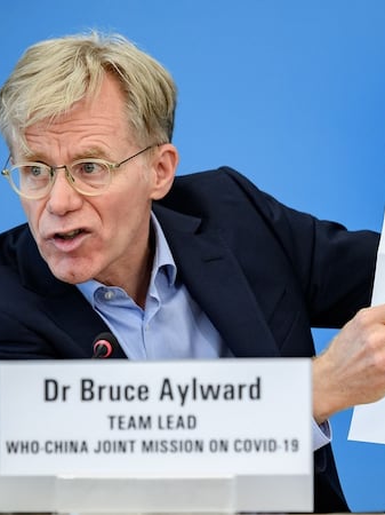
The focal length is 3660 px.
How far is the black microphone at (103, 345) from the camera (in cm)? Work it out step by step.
Edges: (104, 332), (104, 359)
Real size parallel to the image plane: about 3.0 cm
Size in pixels = 359 - 332 = 27 px
Distance = focal length * real size / size in pixels = 3660 * 3.0 / 27 = 406.7 cm
